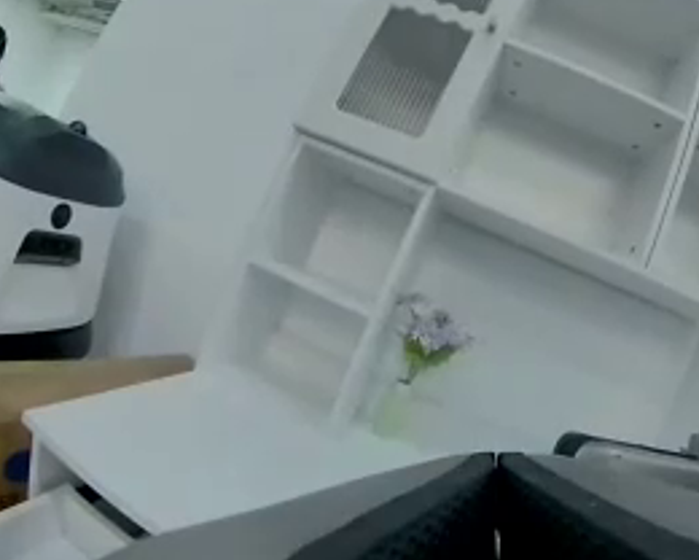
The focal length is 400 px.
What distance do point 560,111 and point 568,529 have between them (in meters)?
0.966

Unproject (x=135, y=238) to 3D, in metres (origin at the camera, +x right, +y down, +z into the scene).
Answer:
(-0.642, -0.116, 1.233)

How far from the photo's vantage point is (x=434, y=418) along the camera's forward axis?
0.926 m

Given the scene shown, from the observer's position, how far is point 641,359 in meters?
0.781

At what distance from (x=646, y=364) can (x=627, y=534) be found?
978 millimetres

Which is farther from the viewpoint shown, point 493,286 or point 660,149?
point 493,286

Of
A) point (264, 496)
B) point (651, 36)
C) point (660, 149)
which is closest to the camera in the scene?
point (264, 496)

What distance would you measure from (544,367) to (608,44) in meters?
0.873

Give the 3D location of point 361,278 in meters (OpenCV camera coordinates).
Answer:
(0.028, -0.003, 0.997)

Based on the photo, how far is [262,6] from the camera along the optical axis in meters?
1.157

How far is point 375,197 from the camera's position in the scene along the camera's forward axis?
99.5cm

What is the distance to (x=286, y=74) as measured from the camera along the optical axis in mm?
1106

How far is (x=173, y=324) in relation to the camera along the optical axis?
1.170 m

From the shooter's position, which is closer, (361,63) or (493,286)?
(361,63)

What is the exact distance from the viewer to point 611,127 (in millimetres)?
743

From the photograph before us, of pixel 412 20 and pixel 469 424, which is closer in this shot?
pixel 412 20

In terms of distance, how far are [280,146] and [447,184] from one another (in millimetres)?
566

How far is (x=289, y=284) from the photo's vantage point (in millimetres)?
1011

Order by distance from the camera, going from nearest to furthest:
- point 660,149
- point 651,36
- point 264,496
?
1. point 264,496
2. point 660,149
3. point 651,36

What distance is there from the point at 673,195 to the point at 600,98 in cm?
25.9

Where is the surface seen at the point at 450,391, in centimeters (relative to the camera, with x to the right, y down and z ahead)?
(22.6, 26.6, 92.2)

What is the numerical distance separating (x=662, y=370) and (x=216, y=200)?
124.3 centimetres

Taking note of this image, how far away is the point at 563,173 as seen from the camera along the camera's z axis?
852 mm
